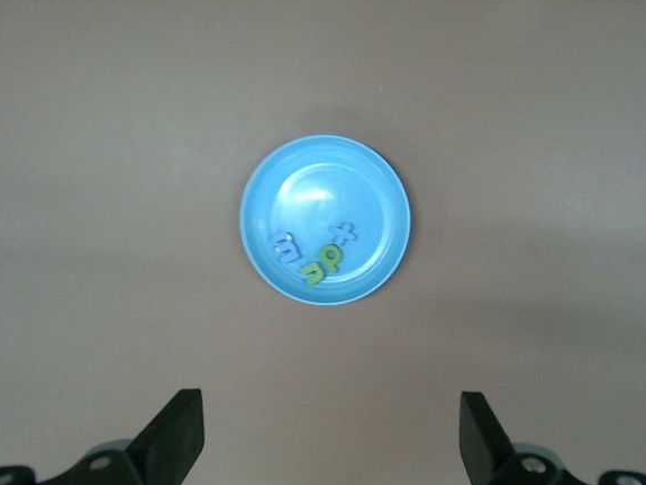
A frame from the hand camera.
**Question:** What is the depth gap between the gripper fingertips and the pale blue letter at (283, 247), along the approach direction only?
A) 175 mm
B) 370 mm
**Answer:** B

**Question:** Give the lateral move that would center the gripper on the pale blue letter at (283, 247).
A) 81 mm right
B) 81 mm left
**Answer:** B

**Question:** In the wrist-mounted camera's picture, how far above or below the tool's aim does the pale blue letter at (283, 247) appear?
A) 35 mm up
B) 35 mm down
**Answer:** A

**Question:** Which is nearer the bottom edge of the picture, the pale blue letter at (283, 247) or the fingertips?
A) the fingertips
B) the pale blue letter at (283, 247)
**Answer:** A

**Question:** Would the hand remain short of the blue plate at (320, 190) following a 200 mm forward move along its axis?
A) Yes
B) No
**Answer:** A

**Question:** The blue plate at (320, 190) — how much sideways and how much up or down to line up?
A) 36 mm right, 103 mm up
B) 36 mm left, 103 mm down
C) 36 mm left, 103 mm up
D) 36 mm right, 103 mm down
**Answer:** C

